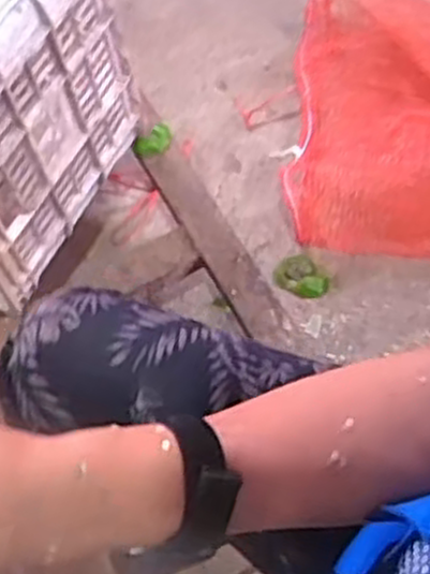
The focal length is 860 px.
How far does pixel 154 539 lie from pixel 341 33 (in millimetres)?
840

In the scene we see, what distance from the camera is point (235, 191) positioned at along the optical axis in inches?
43.60

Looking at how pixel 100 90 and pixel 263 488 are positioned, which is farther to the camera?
pixel 100 90

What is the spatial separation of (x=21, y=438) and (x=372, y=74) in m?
0.81

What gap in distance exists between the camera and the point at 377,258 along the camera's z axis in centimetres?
102.8

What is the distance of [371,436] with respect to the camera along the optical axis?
1.441 ft

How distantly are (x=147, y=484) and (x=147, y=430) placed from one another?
26 millimetres

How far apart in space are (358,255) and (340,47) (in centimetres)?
28.2

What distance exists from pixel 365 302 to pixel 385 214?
4.23 inches

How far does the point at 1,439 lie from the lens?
397 mm

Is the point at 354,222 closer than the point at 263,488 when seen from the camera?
No

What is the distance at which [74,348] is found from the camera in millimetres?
541

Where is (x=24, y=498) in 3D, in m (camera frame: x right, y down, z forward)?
(-0.084, 0.093, 0.390)

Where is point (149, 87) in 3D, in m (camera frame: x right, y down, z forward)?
(-0.090, -0.277, 1.194)

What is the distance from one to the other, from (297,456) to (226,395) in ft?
0.41

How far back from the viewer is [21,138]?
0.82 metres

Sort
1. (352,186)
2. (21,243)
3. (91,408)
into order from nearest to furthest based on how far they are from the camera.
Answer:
(91,408) < (21,243) < (352,186)

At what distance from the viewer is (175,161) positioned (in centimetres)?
102.3

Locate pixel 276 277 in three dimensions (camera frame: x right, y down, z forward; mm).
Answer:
(75, -12, 1049)

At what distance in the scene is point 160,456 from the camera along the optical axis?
1.367ft

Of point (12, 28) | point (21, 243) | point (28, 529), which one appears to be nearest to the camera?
point (28, 529)

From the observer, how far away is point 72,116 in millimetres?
886
